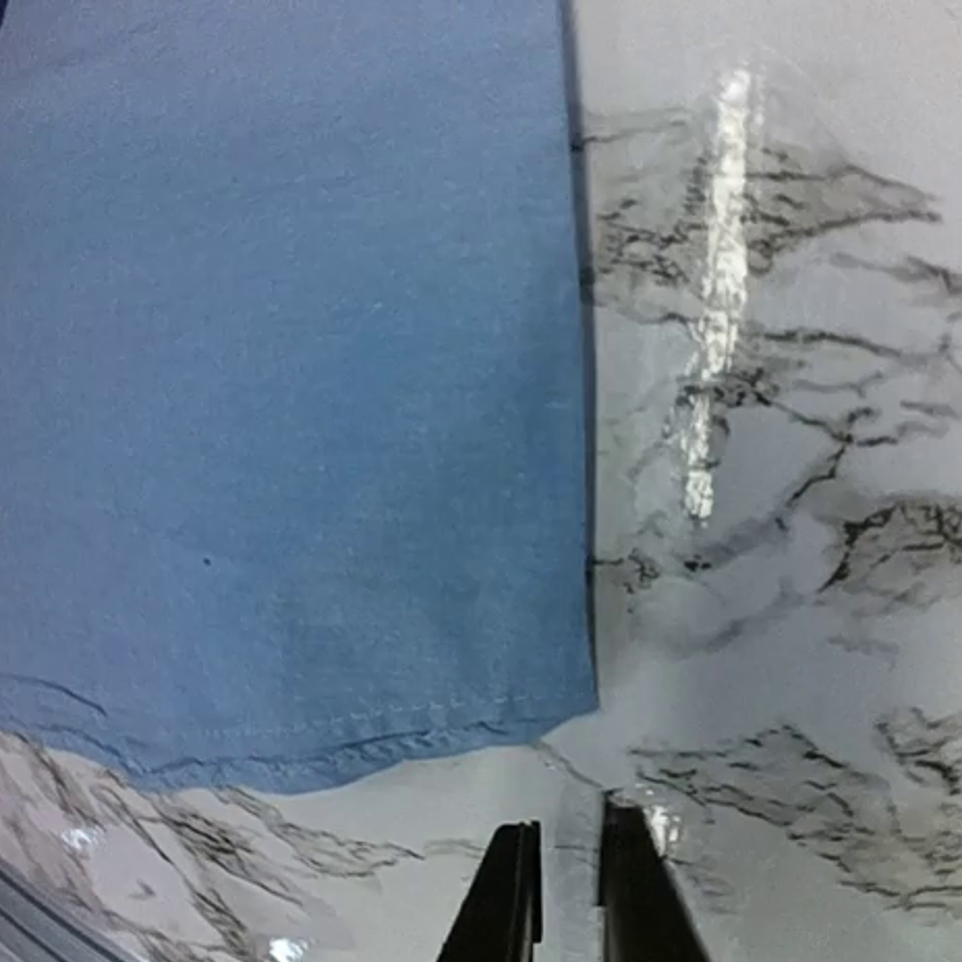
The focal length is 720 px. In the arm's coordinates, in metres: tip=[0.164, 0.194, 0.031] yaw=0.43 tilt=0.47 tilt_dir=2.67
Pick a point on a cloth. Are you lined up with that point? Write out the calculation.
Cloth: pixel (249, 461)
Going straight down, the gripper lands at: (591, 780)
Gap right in the image ≈ -0.068 m
Gap up in the image ≈ 0.054 m
Image right, in the arm's axes = (cos(yaw), sin(yaw)) = (cos(0.43), sin(0.43)) = (0.909, 0.417)
Image up, in the arm's axes = (-sin(yaw), cos(yaw)) = (-0.417, 0.909)
Move = gap right × image right + gap up × image up = -0.068 × (0.909, 0.417) + 0.054 × (-0.417, 0.909) = (-0.084, 0.021) m
Target = tip + move = (0.164, 0.194) + (-0.084, 0.021) = (0.080, 0.215) m
Length of the move = √((-0.084)² + 0.021²) = 0.087 m
Lined up (within 0.02 m)? 0.087 ≥ 0.02, so no
